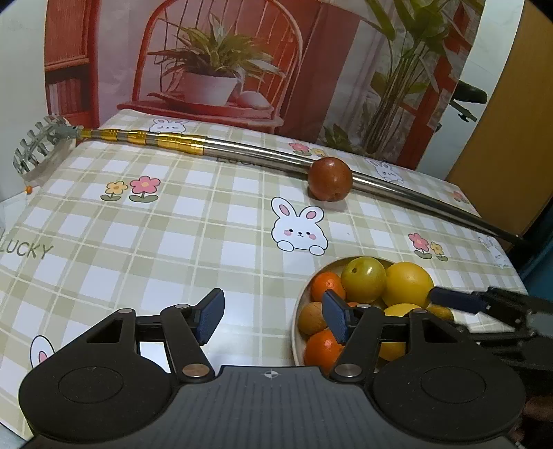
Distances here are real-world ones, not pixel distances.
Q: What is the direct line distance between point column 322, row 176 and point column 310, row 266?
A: 124 millimetres
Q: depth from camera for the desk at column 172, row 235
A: 251 millimetres
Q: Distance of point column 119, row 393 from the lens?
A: 44 millimetres
